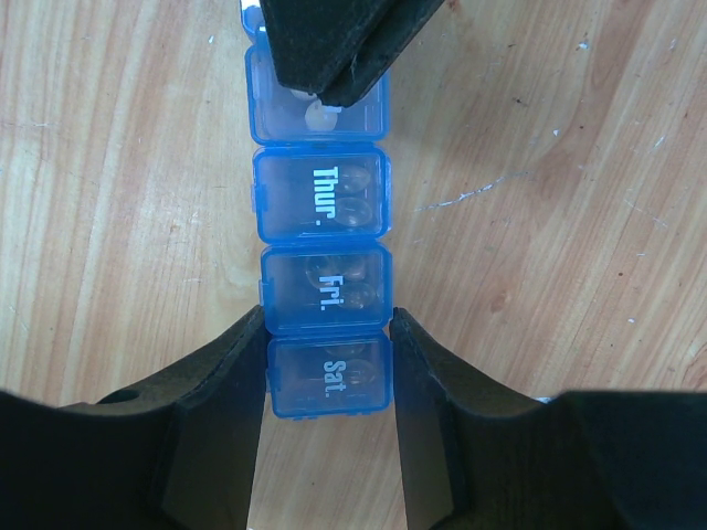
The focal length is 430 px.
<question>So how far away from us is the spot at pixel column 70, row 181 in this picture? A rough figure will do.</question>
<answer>5 inches.</answer>
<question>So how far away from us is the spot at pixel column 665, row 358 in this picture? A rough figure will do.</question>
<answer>7 inches.</answer>
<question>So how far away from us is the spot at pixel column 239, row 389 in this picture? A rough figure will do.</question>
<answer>4 inches.</answer>
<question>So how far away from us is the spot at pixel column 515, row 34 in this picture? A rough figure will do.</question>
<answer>6 inches.</answer>
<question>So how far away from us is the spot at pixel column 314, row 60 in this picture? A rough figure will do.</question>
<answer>3 inches.</answer>
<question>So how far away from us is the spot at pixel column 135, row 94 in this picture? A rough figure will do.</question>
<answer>5 inches.</answer>
